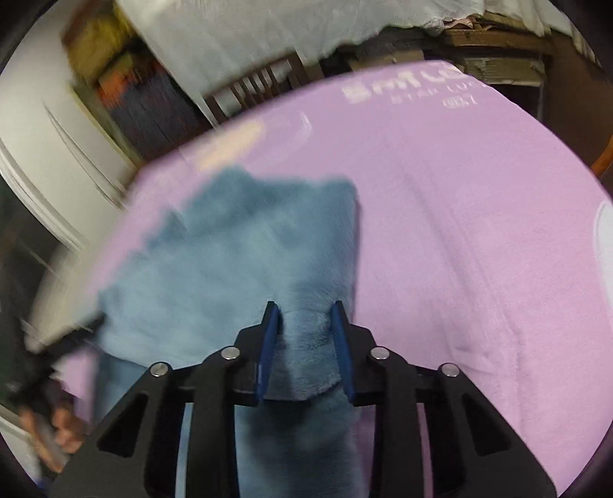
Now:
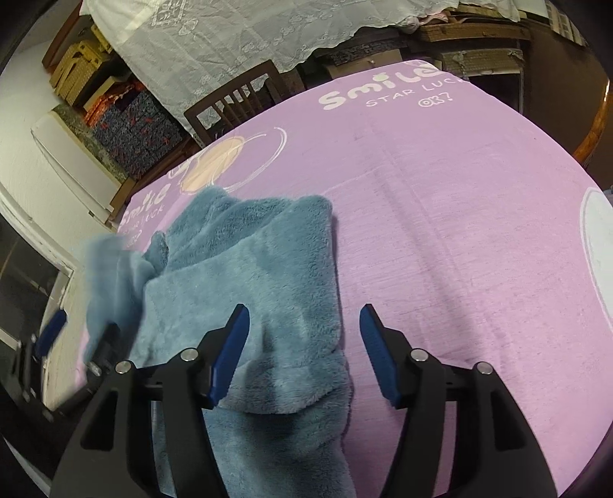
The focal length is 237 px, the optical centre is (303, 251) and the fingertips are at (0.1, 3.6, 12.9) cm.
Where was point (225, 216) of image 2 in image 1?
[247, 196]
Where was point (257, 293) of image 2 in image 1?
[275, 273]
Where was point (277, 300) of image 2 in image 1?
[295, 281]
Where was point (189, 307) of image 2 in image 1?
[202, 285]
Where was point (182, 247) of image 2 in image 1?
[199, 226]
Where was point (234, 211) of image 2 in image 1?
[256, 192]
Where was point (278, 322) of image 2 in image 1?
[296, 303]
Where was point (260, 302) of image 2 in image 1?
[278, 282]
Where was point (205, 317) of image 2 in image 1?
[218, 295]
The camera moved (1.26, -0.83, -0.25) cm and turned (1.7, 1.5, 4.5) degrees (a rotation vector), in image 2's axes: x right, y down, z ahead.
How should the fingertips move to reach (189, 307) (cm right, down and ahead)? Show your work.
Same point in image 1: (202, 285)
Lens distortion: too large to triangulate
Depth by eye ≈ 18.3 cm
Right of the camera ≈ -9.9 cm
Down from the camera ≈ 4.9 cm
From the fingertips = (right, down, depth) − fingertips = (-9.9, 4.9, 18.3) − (0.1, 3.6, 12.9) = (-10.0, 1.3, 5.4) cm
Between the fingers? no
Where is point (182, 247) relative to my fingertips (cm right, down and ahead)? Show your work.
Same point in image 1: (199, 226)
Lens distortion: small
Without the rotation = (199, 226) rotated by (-1.7, -1.5, -4.5) degrees = (190, 241)
Shift in x = 190 − 182 = 8 px, too small to triangulate
Depth by eye ≈ 22.1 cm
Right of the camera ≈ -12.5 cm
Down from the camera ≈ -0.4 cm
From the fingertips = (right, down, depth) − fingertips = (-12.5, -0.4, 22.1) − (0.1, 3.6, 12.9) = (-12.6, -4.0, 9.2) cm
Between the fingers? no
